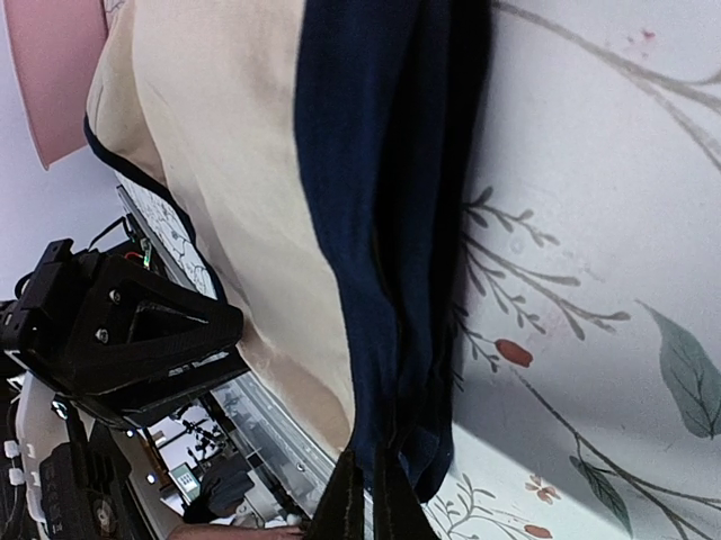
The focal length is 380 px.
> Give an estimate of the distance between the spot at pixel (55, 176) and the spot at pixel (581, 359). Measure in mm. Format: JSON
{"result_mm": 783}
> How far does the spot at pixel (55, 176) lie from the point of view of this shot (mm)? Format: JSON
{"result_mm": 531}
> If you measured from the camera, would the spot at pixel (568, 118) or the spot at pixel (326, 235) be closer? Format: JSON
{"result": "spot at pixel (568, 118)"}
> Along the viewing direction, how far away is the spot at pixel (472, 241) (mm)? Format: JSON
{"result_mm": 66}
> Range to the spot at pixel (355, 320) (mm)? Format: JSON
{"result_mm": 78}
